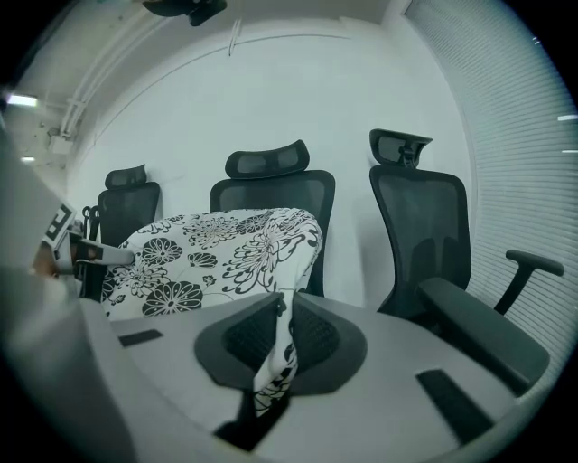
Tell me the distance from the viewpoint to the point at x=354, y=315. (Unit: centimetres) 6.8 cm
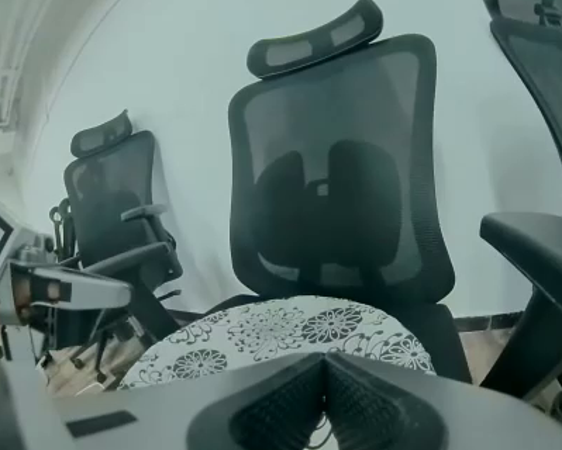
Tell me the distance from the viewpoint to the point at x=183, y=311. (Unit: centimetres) 122.3 cm
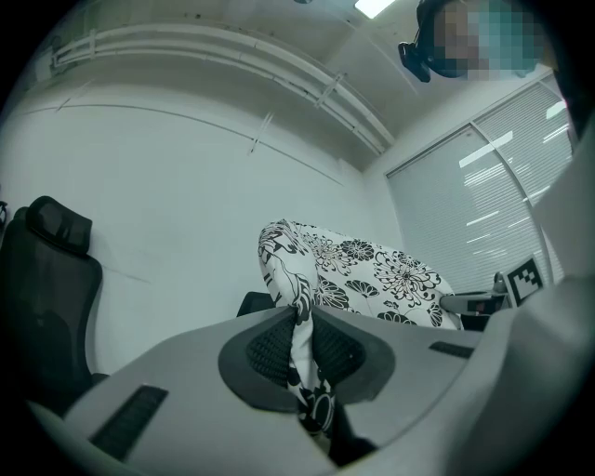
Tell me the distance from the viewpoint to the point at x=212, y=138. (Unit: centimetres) 39.2 cm
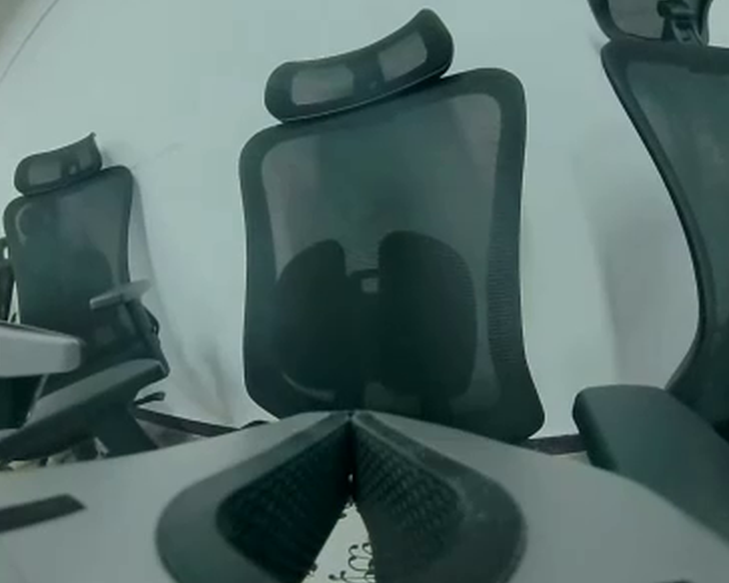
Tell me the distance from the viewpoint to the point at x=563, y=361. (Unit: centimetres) 66.8 cm
